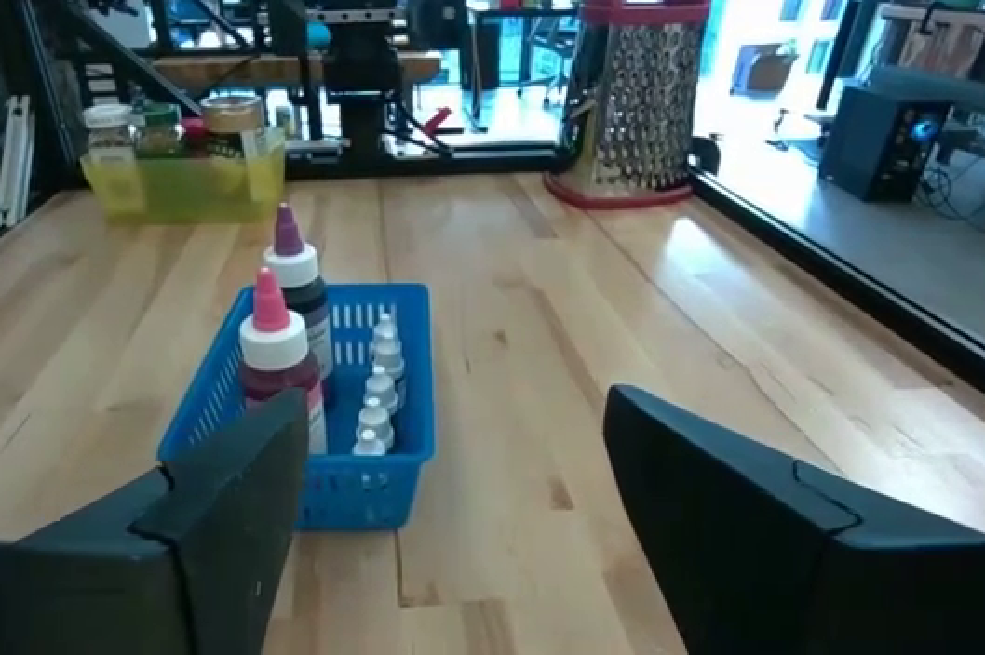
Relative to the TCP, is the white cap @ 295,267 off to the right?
No.

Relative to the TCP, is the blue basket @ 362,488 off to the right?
No.

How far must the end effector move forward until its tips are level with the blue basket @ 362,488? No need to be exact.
0.12 m.

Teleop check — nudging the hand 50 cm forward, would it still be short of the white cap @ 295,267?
No.

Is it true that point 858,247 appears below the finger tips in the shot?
No.

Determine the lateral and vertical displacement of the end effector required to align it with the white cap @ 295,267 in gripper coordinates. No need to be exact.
Left 0.07 m, down 0.03 m.

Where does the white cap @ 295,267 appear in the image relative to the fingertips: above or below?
Above.

